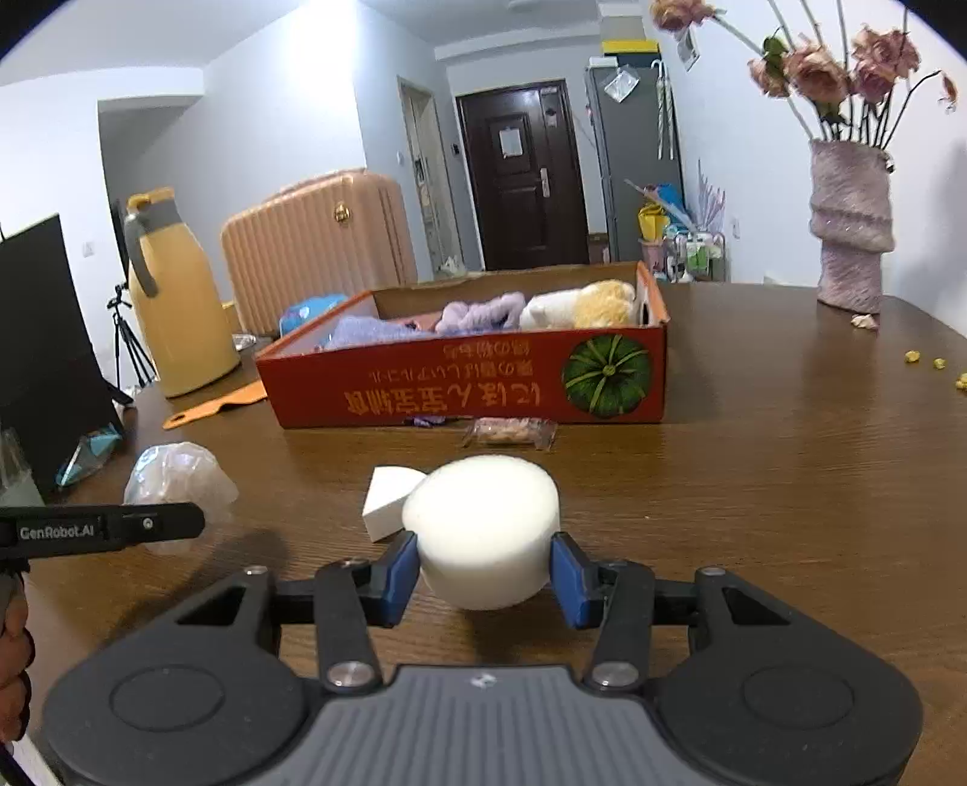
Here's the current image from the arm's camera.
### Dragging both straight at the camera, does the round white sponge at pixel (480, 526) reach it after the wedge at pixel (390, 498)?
No.

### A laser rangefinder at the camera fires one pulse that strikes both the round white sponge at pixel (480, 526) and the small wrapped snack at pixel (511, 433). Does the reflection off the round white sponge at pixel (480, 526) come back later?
No.

